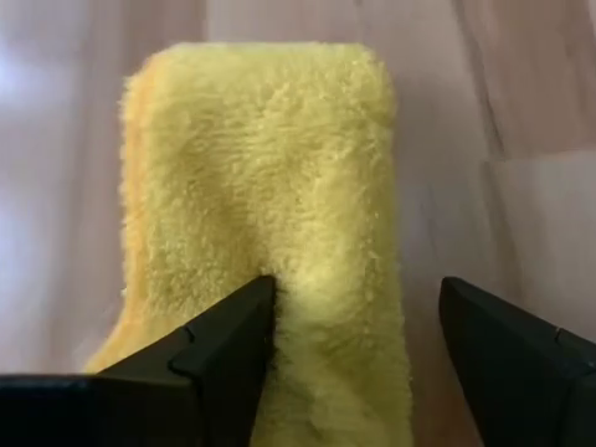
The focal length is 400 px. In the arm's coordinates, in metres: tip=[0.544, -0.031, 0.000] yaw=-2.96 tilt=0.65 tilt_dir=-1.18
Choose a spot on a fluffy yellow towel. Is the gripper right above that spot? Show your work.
Fluffy yellow towel: at (257, 193)
Spot straight below the gripper: (365, 297)
Offset right in the picture: about -0.026 m
Offset up in the picture: about 0.025 m
Picture right, in the arm's axes = (cos(yaw), sin(yaw)) = (cos(-2.96), sin(-2.96)) = (-0.984, -0.181)
Picture up, in the arm's axes = (-sin(yaw), cos(yaw)) = (0.181, -0.984)
Move = offset right * picture right + offset up * picture up = -0.026 * (-0.984, -0.181) + 0.025 * (0.181, -0.984) = (0.030, -0.020) m
New position = tip + move = (0.544, -0.031) + (0.030, -0.020) = (0.574, -0.051) m
Length of the move = sqrt(0.030^2 + (-0.020)^2) = 0.036 m
Lined up (within 0.02 m)? 0.036 >= 0.02, so no
